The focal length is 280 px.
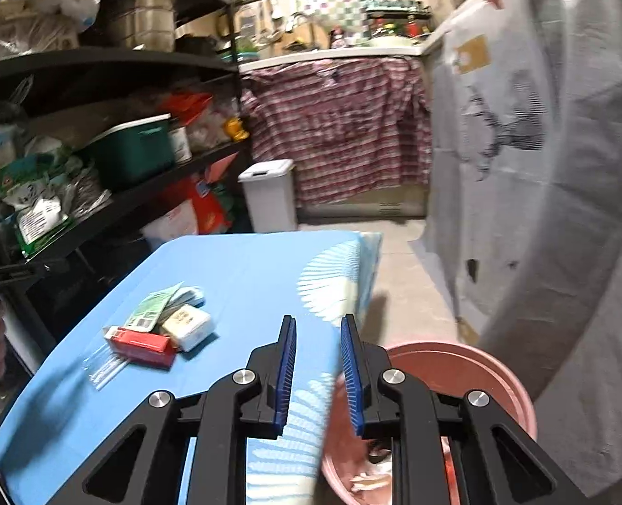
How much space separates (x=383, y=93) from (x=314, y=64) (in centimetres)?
31.9

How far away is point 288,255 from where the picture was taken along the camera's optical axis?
51.8 centimetres

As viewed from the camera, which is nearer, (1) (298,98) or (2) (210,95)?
(2) (210,95)

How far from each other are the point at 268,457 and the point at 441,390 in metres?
0.274

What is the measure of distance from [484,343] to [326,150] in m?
1.040

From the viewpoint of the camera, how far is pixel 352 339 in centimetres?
10.0

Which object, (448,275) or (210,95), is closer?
(448,275)

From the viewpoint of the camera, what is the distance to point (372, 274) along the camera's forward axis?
578mm

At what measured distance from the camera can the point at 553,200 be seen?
0.714 ft

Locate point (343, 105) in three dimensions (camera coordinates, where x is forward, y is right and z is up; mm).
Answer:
(1076, 134, 629)

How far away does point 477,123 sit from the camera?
40.7cm

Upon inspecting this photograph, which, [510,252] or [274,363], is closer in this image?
[274,363]

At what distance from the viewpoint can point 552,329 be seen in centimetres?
23.7

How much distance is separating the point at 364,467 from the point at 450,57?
0.814 meters

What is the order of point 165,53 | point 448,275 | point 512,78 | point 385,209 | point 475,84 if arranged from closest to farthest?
point 512,78 → point 475,84 → point 165,53 → point 448,275 → point 385,209

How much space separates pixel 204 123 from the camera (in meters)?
1.004

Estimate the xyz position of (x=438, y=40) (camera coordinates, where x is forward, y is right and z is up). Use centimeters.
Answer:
(63.4, 40.1, 68.3)

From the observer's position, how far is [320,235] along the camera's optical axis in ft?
1.872

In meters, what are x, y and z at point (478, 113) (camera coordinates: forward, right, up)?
(0.391, 0.300, 0.253)

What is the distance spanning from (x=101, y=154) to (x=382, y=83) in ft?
3.466

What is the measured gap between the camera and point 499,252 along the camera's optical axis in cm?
43.2

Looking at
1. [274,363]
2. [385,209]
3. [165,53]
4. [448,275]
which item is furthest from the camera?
[385,209]

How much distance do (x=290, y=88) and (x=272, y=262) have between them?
36.44 inches
